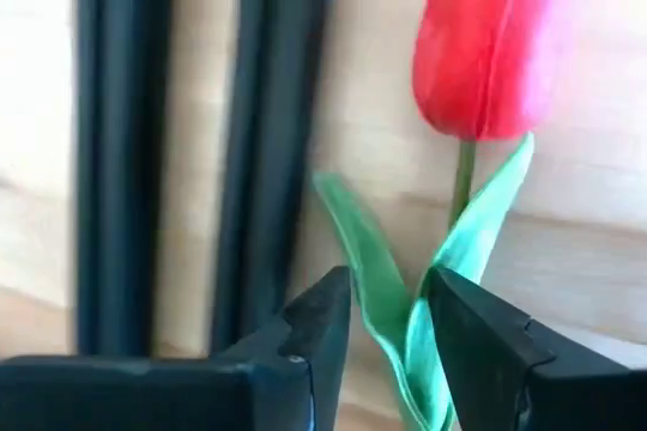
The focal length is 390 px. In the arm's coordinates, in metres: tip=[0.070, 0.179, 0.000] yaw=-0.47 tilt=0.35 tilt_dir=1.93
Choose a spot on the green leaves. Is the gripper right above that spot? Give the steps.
Green leaves: at (404, 314)
Where the gripper would land: (380, 286)
Offset right in the picture ≈ 0.007 m
Offset up in the picture ≈ -0.008 m
Picture right, in the arm's axes = (cos(yaw), sin(yaw)) = (cos(-0.47), sin(-0.47)) = (0.892, -0.453)
Picture up, in the arm's axes = (-sin(yaw), cos(yaw)) = (0.453, 0.892)
Move = offset right × picture right + offset up × picture up = 0.007 × (0.892, -0.453) + (-0.008) × (0.453, 0.892) = (0.003, -0.010) m
Goal = tip + move = (0.070, 0.179) + (0.003, -0.010) = (0.073, 0.169) m
Length of the move = √(0.003² + (-0.010)²) = 0.010 m
Lined up (within 0.02 m)? 0.010 < 0.02, so yes
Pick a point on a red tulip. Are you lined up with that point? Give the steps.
Red tulip: at (478, 66)
Where the gripper would land: (380, 286)
Offset right in the picture ≈ 0.024 m
Offset up in the picture ≈ 0.055 m
Picture right, in the arm's axes = (cos(yaw), sin(yaw)) = (cos(-0.47), sin(-0.47)) = (0.892, -0.453)
Picture up, in the arm's axes = (-sin(yaw), cos(yaw)) = (0.453, 0.892)
Move = offset right × picture right + offset up × picture up = 0.024 × (0.892, -0.453) + 0.055 × (0.453, 0.892) = (0.046, 0.038) m
Goal = tip + move = (0.070, 0.179) + (0.046, 0.038) = (0.116, 0.217) m
Length of the move = √(0.046² + 0.038²) = 0.060 m
Lined up (within 0.02 m)? 0.060 ≥ 0.02, so no
